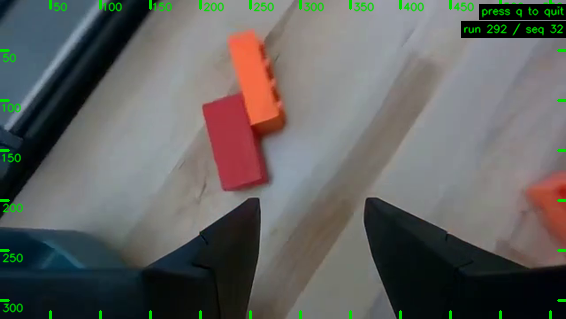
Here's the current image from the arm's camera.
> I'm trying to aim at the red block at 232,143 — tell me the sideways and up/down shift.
Left by 0.045 m and up by 0.003 m
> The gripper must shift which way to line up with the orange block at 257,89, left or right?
Left
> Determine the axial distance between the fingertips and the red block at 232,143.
Roughly 0.084 m
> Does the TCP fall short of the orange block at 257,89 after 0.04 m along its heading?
Yes
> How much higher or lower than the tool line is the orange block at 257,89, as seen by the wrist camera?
Up by 0.036 m
